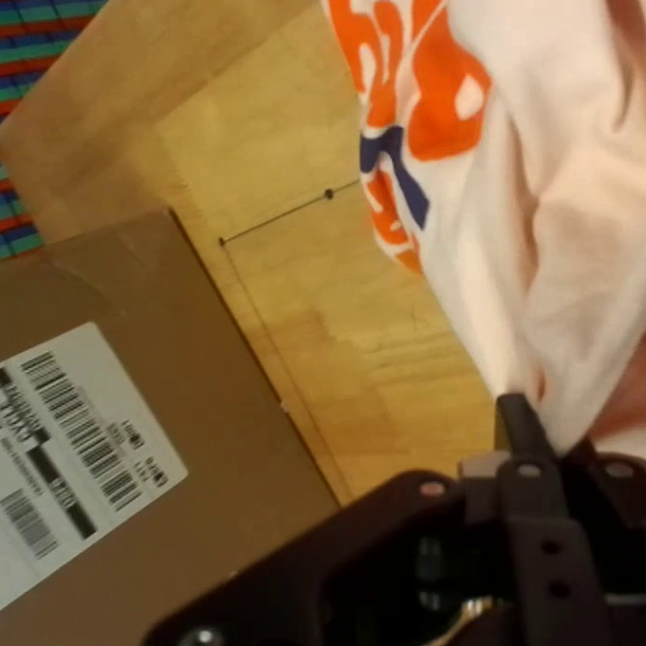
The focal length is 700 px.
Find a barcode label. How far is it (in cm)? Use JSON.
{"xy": [31, 527], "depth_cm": 34.2}
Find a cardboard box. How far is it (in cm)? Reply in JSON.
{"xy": [120, 278], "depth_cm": 41.1}
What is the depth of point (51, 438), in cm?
35.9
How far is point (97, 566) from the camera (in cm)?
35.9
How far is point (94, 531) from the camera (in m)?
0.362
